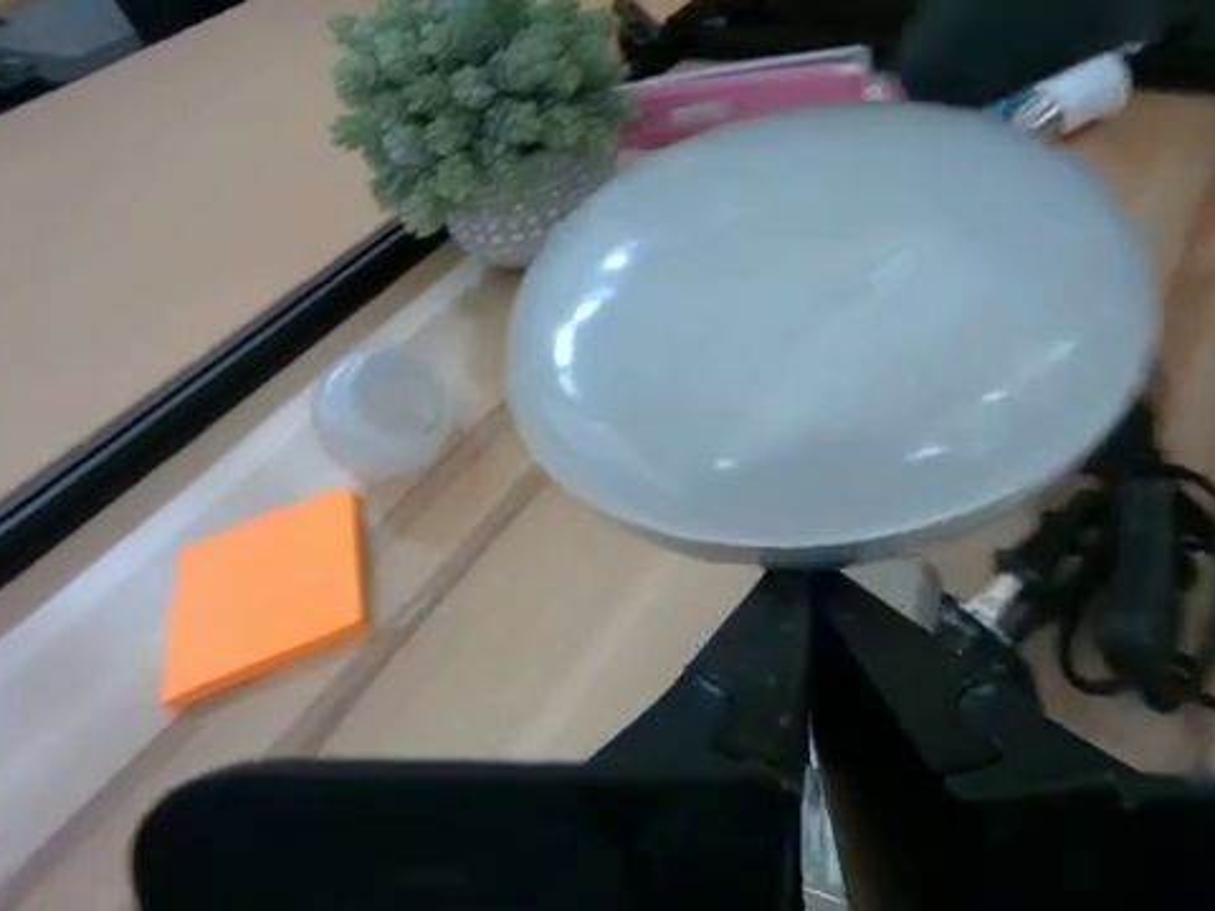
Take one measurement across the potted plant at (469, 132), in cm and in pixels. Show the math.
Physical size ≈ 14.0 cm
Opposite edges: (332, 132), (618, 132)
Apparent size = 618 - 332 = 286 px
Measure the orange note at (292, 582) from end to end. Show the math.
Physical size ≈ 7.6 cm
Opposite edges: (170, 633), (362, 554)
Apparent size = sqrt((362 - 170)^2 + (633 - 554)^2) = 208 px
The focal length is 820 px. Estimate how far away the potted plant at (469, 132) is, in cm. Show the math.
Depth = focal length * physical size / apparent size = 820 * 14.0 / 286 = 40.1 cm
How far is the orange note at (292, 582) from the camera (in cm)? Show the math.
Depth = focal length * physical size / apparent size = 820 * 7.6 / 208 = 30.0 cm
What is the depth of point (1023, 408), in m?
0.10
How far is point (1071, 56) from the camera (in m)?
0.14
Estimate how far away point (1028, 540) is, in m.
0.26
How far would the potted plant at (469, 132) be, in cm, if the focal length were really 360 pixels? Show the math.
Depth = focal length * physical size / apparent size = 360 * 14.0 / 286 = 17.6 cm
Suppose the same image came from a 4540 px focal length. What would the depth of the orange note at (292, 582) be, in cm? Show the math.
Depth = focal length * physical size / apparent size = 4540 * 7.6 / 208 = 165.9 cm
